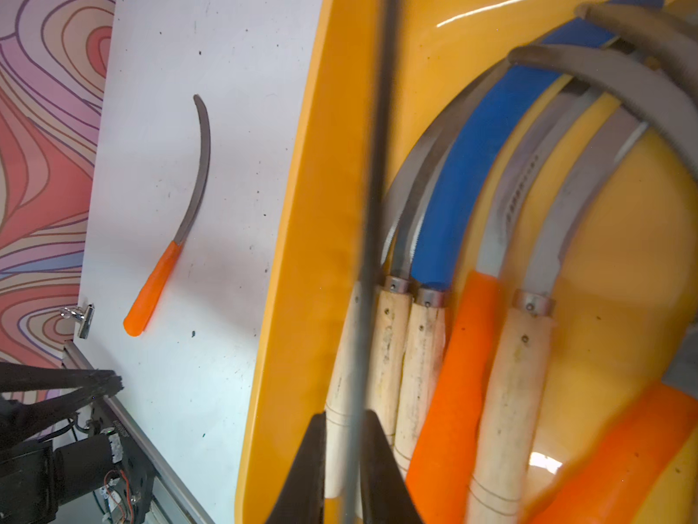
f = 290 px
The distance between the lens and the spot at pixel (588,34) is 142 millimeters.
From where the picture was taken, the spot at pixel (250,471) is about 174 millimeters away.
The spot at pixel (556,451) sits 145 millimeters from the camera.
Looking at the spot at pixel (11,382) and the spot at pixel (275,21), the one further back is the spot at pixel (275,21).
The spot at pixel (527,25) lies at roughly 161 millimeters from the camera.
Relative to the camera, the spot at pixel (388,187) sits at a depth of 200 millimeters.
